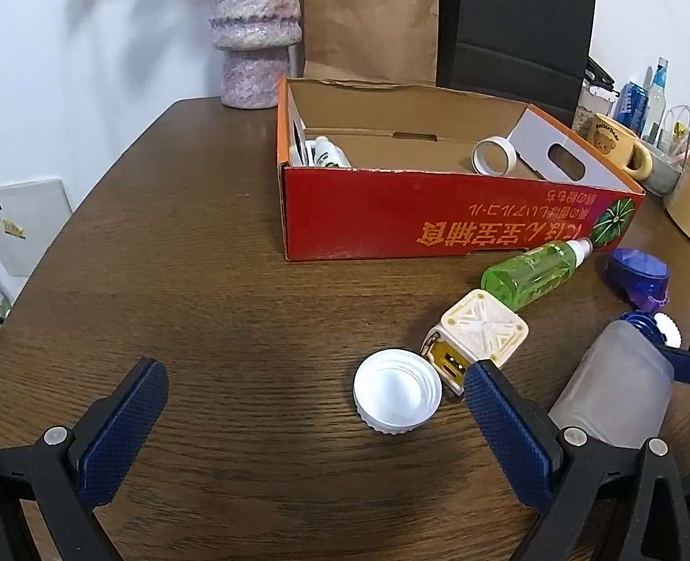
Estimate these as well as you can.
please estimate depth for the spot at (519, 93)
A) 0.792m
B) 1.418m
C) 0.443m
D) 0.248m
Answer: C
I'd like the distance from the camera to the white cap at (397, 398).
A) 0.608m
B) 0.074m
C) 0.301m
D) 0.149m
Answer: D
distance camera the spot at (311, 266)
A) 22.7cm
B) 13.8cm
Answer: A
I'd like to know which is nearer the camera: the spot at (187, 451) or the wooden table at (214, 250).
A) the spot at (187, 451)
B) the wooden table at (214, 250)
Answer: A
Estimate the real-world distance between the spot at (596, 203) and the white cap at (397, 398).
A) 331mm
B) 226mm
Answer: B
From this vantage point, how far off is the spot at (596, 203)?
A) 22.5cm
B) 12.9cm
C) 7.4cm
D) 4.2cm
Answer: A
